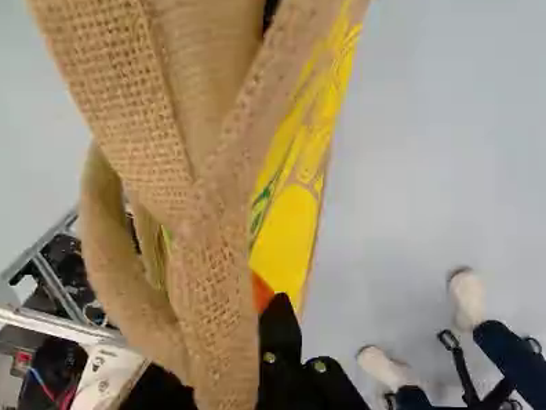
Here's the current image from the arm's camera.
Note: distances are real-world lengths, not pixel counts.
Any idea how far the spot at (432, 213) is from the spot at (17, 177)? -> 1289 mm
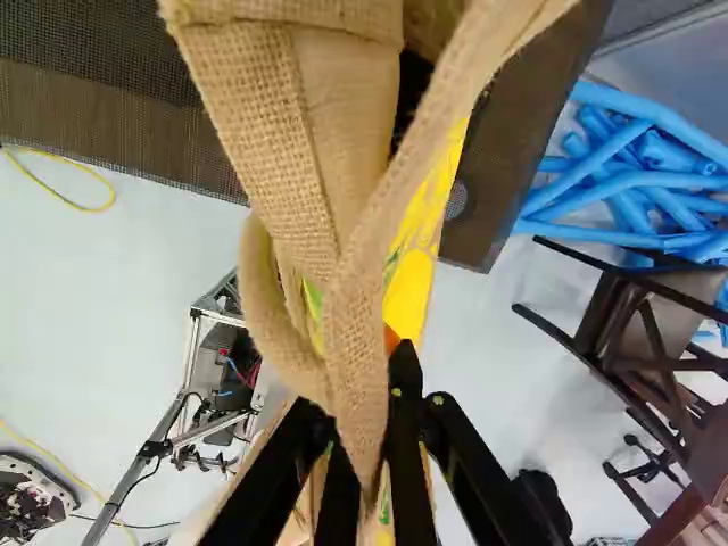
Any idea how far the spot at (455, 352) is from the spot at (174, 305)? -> 1370 mm
